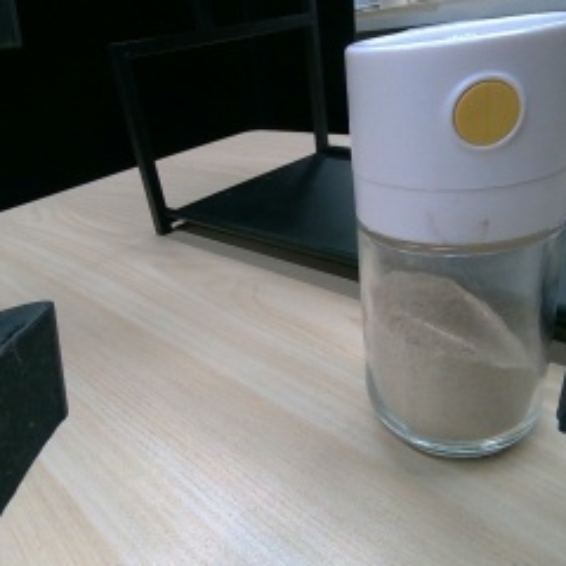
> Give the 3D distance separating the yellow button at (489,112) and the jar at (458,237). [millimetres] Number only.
30
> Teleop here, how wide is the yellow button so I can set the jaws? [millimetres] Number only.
14
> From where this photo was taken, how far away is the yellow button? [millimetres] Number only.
111
